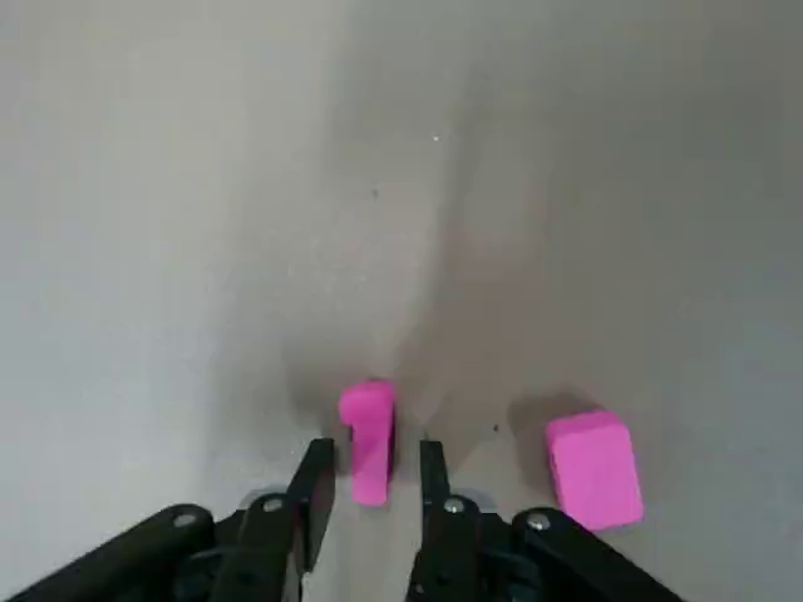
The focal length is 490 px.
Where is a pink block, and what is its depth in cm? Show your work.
Location: (592, 463)
Edge pixels: (582, 414), (605, 527)
Span in the image = sqrt((605 - 582)**2 + (527 - 414)**2) = 115 px
True span ~ 3.5 cm
Depth = focal length * true span / span in the image = 490 * 3.5 / 115 = 14.9 cm
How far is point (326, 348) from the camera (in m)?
0.16
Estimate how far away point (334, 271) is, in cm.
15.3
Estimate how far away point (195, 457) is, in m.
0.17
